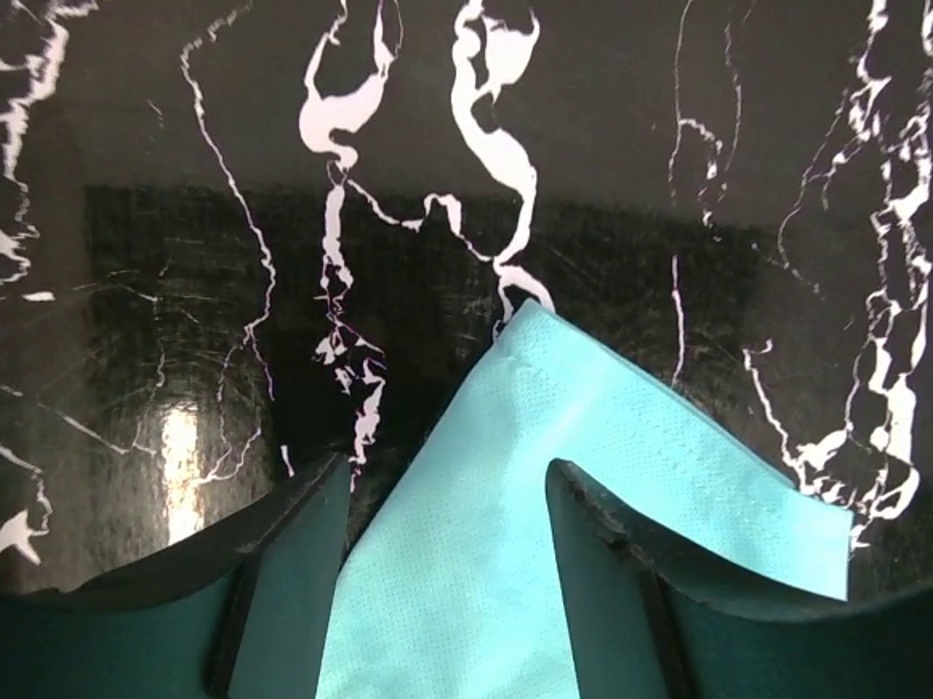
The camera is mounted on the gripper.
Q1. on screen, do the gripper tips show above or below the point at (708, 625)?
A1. above

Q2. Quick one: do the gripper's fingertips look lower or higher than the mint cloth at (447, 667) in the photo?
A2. higher

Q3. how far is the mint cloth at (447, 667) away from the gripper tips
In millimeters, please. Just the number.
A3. 72

